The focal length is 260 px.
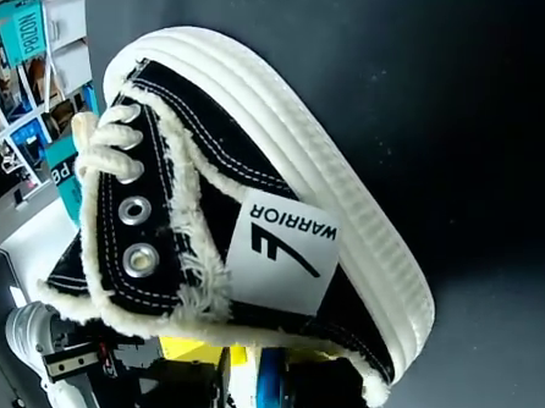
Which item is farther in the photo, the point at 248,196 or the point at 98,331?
the point at 98,331

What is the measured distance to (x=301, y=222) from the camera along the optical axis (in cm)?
8.9

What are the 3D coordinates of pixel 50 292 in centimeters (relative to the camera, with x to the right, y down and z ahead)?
(-8.4, 3.1, 6.6)

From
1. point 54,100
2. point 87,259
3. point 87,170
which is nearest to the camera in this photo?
point 87,259

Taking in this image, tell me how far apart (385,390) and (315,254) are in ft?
0.242

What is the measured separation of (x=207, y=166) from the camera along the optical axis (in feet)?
0.308

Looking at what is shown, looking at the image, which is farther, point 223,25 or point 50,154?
point 50,154

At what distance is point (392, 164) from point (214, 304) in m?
0.082

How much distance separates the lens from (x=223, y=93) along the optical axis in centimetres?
9.5

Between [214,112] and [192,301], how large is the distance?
2.76 inches

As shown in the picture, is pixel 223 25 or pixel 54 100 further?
pixel 54 100

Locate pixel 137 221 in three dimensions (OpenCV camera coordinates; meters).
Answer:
(-0.046, 0.005, 0.079)

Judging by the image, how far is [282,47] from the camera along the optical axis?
98 mm

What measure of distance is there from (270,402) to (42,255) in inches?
124.27

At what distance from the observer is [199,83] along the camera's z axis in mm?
96

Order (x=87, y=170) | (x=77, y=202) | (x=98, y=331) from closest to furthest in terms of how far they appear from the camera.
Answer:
1. (x=87, y=170)
2. (x=98, y=331)
3. (x=77, y=202)

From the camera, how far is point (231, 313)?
75 millimetres

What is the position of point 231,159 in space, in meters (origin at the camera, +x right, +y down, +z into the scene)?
(-0.015, -0.017, 0.094)

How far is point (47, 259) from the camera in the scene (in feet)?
6.410

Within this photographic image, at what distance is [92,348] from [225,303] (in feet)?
0.410

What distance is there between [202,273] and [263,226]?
26mm

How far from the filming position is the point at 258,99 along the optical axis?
3.77 inches

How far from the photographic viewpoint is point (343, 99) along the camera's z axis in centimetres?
9.3
